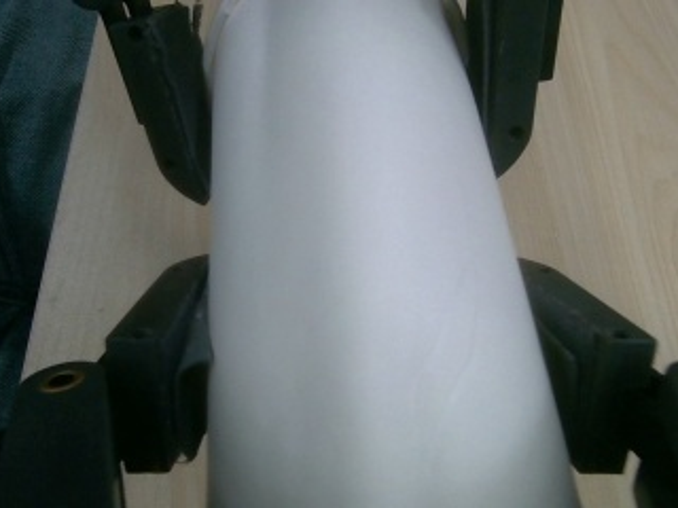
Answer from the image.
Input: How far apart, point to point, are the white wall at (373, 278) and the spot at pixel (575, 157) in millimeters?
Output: about 177 millimetres
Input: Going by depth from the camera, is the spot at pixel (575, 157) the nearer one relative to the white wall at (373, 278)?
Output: no
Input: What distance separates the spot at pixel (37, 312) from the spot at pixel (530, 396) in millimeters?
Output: about 148 millimetres
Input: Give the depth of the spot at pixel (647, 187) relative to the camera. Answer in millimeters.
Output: about 204 millimetres
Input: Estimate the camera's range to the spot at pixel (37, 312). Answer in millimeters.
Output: about 144 millimetres
